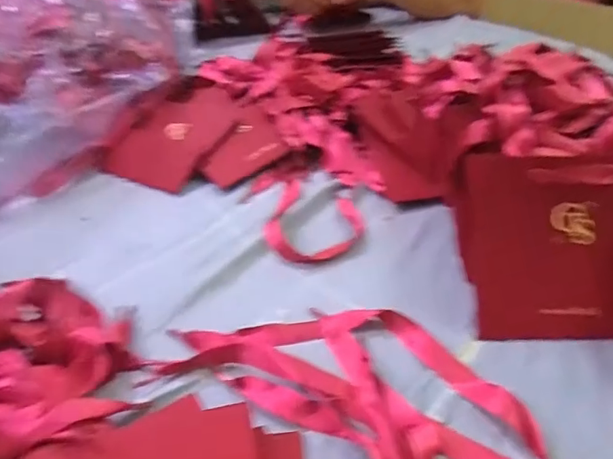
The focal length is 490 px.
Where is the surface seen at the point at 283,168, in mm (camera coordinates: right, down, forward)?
(-27, -71, 576)

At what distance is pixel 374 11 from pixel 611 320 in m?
0.857

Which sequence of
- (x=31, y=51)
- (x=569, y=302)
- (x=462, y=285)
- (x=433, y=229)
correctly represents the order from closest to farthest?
1. (x=569, y=302)
2. (x=462, y=285)
3. (x=433, y=229)
4. (x=31, y=51)

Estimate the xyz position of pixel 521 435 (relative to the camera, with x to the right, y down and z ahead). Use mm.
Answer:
(137, 132, 313)

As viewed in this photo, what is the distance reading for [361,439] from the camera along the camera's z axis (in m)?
0.313

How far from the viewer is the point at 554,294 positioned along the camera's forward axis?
1.237 feet

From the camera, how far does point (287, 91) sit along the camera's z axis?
657 millimetres

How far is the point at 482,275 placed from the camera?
0.391 meters

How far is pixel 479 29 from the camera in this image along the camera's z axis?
95.4 cm

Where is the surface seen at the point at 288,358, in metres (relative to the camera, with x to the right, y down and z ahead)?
(-0.013, 0.097, 0.372)

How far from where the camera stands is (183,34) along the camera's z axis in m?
0.896

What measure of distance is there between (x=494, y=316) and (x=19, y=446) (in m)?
0.337

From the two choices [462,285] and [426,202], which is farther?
[426,202]

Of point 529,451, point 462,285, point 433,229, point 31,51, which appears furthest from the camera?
point 31,51

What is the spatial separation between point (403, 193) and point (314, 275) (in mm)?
143

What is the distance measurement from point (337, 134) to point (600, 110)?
28.0 cm

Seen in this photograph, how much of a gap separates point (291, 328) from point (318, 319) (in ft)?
0.077

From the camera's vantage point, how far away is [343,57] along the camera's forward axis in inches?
28.53

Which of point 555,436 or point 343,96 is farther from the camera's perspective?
point 343,96

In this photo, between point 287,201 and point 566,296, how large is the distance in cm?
29.1

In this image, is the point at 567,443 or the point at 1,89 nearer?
the point at 567,443

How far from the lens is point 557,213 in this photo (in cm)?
37.2

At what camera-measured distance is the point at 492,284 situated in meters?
0.386
